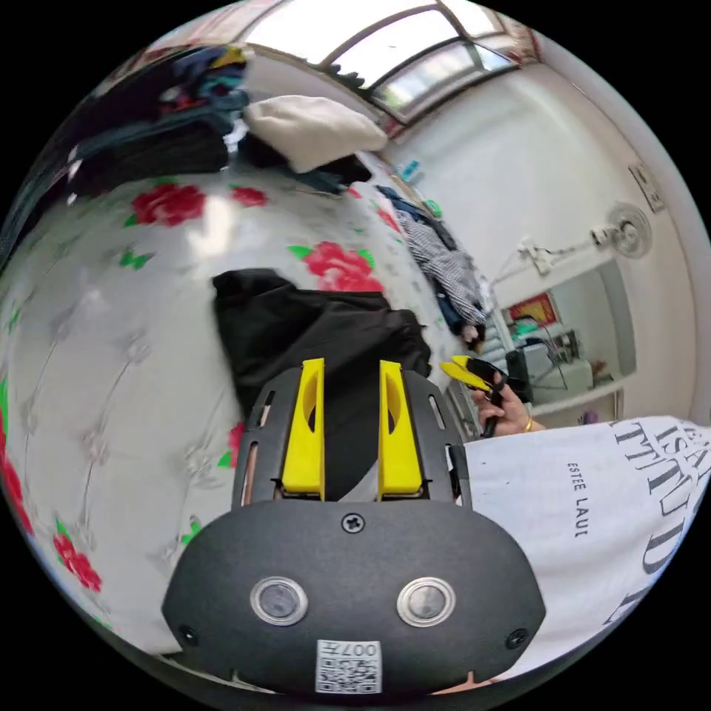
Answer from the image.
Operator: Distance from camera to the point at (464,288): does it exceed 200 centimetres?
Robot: no
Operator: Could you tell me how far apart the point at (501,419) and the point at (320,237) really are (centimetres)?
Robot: About 49.6 centimetres.
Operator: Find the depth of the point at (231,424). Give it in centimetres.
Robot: It's 18.9 centimetres away.
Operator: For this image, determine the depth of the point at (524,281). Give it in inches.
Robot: 53.6 inches, roughly.
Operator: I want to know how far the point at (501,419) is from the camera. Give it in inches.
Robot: Roughly 12.1 inches from the viewpoint.
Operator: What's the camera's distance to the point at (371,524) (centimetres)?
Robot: Close to 4.4 centimetres.
